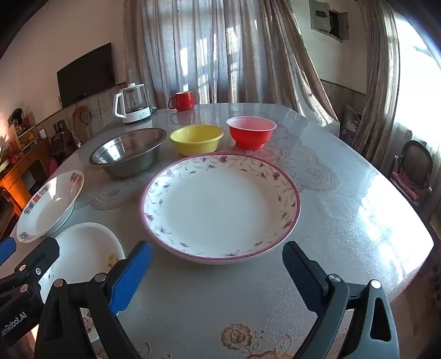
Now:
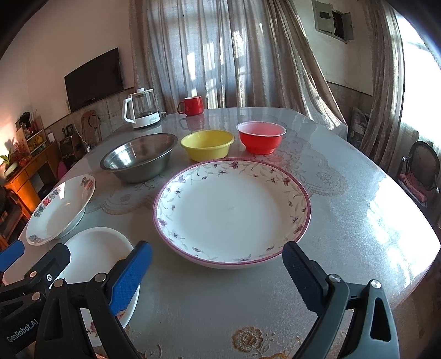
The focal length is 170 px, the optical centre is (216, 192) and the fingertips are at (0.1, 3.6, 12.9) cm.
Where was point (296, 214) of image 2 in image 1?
[285, 209]
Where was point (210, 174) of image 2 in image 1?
[198, 168]
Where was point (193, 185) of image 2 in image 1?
[181, 180]
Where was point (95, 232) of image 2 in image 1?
[83, 227]
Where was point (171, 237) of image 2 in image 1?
[158, 232]
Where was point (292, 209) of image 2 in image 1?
[281, 204]
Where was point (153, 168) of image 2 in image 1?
[142, 163]
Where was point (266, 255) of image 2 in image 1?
[254, 250]
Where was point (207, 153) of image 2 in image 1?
[196, 147]
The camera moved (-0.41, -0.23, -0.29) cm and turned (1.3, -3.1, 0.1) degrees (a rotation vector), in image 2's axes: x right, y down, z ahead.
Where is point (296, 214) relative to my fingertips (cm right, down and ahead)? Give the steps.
In image 1: (285, 209)
Lens distortion: small
With the camera's turn undone = (285, 209) rotated by (-1.3, 3.1, -0.1) degrees = (296, 213)
Parallax in y = 213 - 214 = -1 px, too small to triangulate
Depth by eye ≈ 19.9 cm
Right of the camera ≈ 10.1 cm
Down from the camera ≈ 2.8 cm
From the fingertips = (right, down, depth) - fingertips = (10.1, 2.8, 19.9) - (0.1, 3.6, 12.9) = (10.0, -0.8, 7.0) cm
Between the fingers? no
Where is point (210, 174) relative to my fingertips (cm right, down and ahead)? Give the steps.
In image 1: (198, 168)
Lens distortion: small
With the camera's turn undone = (198, 168) rotated by (-1.3, 3.1, -0.1) degrees = (207, 172)
Parallax in x = 207 - 210 = -3 px, too small to triangulate
Depth by eye ≈ 29.1 cm
Right of the camera = (x - centre x) × depth / focal length = (210 - 216) × 29.1 / 170 = -1.0 cm
Down from the camera = (y - centre y) × depth / focal length = (174 - 192) × 29.1 / 170 = -3.1 cm
From the fingertips = (right, down, depth) - fingertips = (-1.0, -3.1, 29.1) - (0.1, 3.6, 12.9) = (-1.1, -6.7, 16.2) cm
Between the fingers? no
